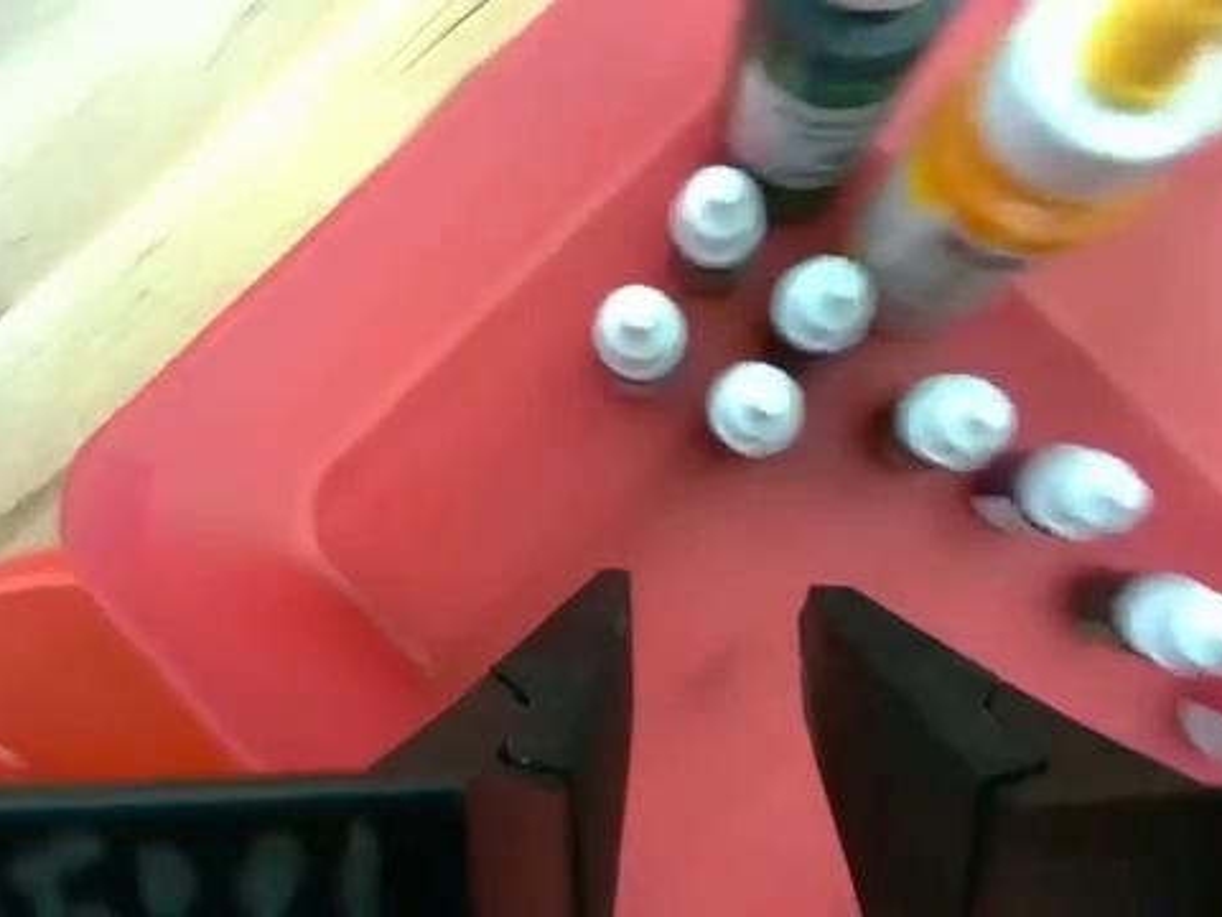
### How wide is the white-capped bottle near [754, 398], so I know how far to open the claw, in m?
0.019 m

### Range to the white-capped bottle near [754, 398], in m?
0.156 m

